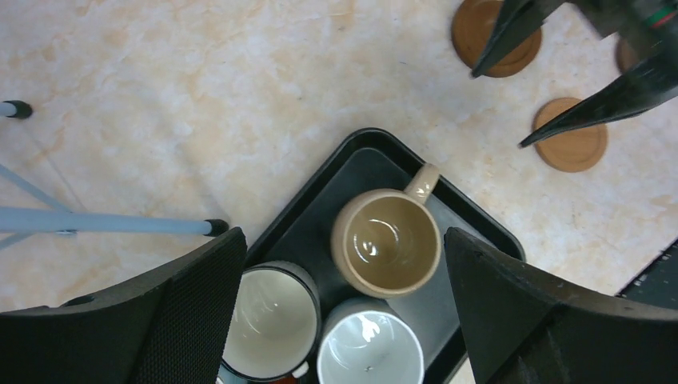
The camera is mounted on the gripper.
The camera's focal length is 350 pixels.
point (141, 79) z-depth = 0.391 meters
the beige mug at (386, 242) z-depth = 0.337 meters
point (106, 69) → the beige mug at (386, 242) length = 0.370 meters
dist point (117, 353) to point (79, 71) = 0.446 meters
distance camera to point (179, 86) = 0.392 meters
estimated depth of point (106, 69) = 0.391 meters
